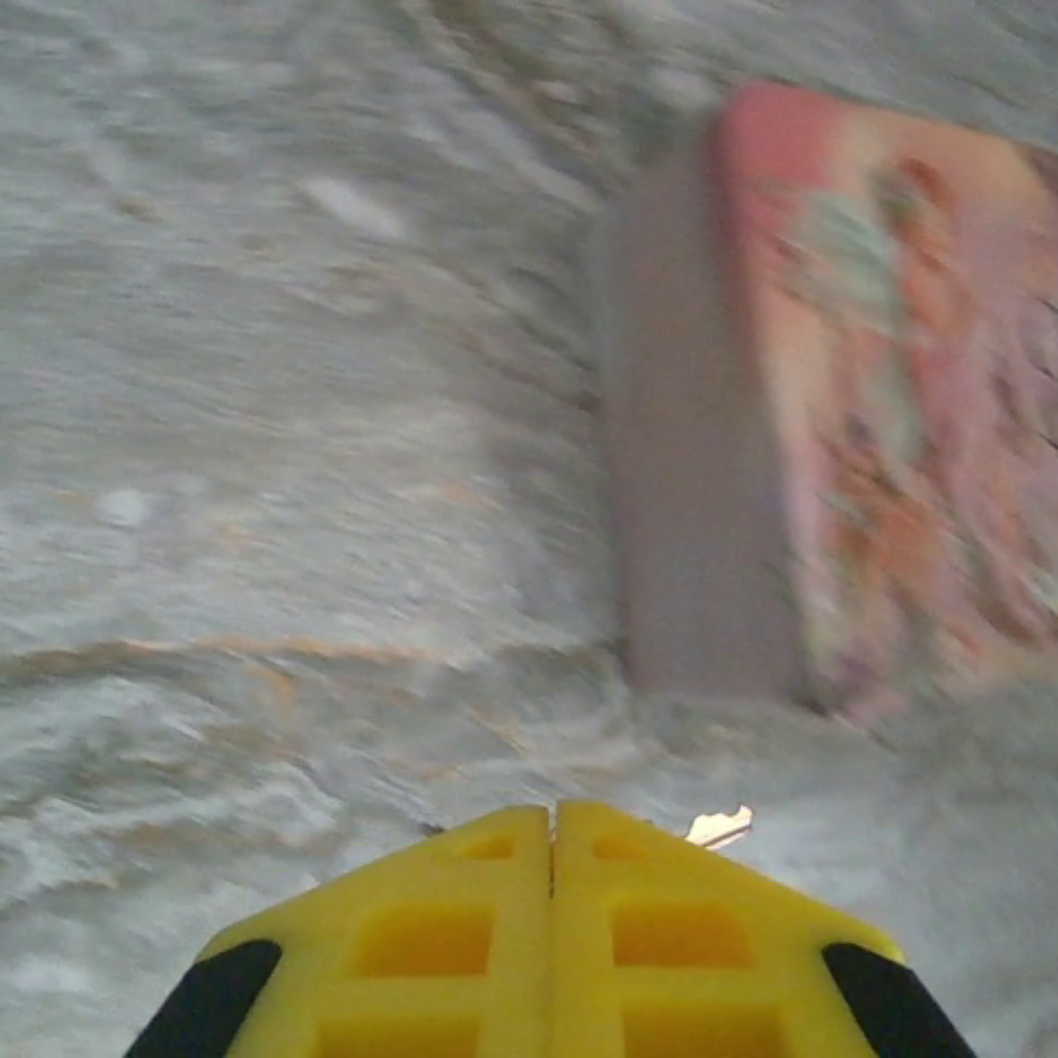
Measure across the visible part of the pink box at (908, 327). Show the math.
Physical size ≈ 17.4 cm
Endpoints: (890, 110), (938, 686)
Apparent size = √((938 - 890)² + (686 - 110)²) = 578 px
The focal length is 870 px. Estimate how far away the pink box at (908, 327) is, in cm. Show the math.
Distance = focal length × physical size / apparent size = 870 × 17.4 / 578 = 26.2 cm
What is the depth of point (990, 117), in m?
0.440
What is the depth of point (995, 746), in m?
0.385
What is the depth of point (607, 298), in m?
0.293
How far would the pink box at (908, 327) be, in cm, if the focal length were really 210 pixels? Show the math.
Distance = focal length × physical size / apparent size = 210 × 17.4 / 578 = 6.3 cm
